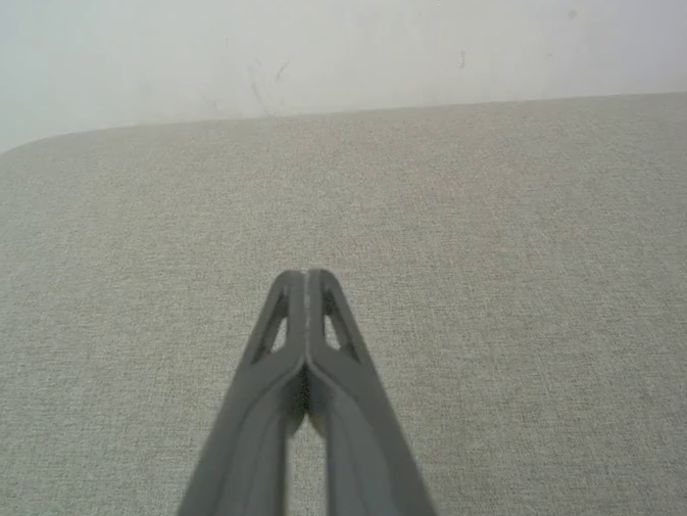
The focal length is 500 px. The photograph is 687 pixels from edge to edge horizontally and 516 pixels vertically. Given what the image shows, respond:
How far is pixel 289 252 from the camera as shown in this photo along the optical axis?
31.7 cm

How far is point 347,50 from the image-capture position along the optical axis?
619mm

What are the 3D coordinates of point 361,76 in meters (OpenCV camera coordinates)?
(0.023, -0.233, 0.640)

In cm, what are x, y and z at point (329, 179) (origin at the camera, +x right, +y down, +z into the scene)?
(-1.1, -6.0, 38.4)

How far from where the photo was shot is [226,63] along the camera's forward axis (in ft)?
2.065

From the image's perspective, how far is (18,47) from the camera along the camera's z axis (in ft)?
2.006

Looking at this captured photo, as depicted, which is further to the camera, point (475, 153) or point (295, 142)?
point (295, 142)

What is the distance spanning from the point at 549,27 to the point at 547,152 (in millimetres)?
300

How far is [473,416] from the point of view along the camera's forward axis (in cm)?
23.4

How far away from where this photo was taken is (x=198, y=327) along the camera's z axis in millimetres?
280

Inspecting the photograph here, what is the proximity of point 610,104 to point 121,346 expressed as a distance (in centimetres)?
45.8

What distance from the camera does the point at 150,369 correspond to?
0.865 feet

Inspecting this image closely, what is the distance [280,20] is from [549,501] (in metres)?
0.569

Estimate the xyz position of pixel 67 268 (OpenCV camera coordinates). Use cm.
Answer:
(-18.6, 0.7, 33.1)

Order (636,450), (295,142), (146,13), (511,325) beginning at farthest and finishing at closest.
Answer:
(146,13) → (295,142) → (511,325) → (636,450)

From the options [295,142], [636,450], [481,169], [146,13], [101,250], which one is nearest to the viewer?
[636,450]

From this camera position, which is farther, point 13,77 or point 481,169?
point 13,77

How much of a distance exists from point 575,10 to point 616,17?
0.166 ft

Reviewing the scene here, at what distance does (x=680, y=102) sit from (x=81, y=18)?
0.662 m

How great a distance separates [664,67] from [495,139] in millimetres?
378

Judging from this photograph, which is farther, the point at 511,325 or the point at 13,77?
the point at 13,77

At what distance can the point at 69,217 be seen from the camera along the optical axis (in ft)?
1.245

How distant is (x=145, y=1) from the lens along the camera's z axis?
0.579 meters
